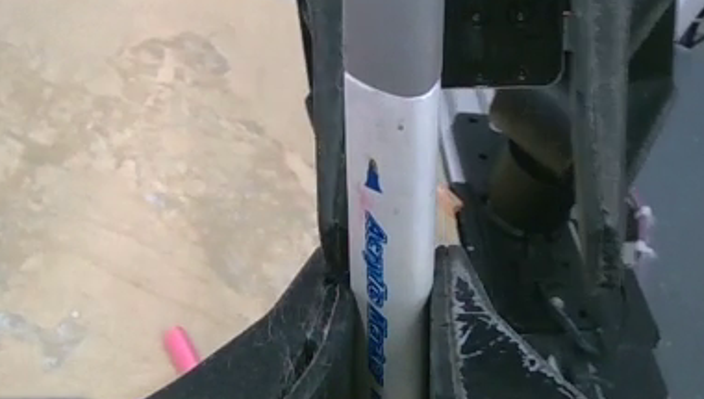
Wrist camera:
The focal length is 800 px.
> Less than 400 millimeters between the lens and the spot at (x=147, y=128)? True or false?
false
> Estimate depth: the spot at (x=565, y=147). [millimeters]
465 millimeters
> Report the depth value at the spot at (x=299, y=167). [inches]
23 inches
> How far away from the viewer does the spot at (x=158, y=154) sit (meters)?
0.56 meters
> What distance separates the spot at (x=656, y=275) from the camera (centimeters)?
58 centimeters
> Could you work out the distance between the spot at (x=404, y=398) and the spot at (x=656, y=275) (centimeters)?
51 centimeters
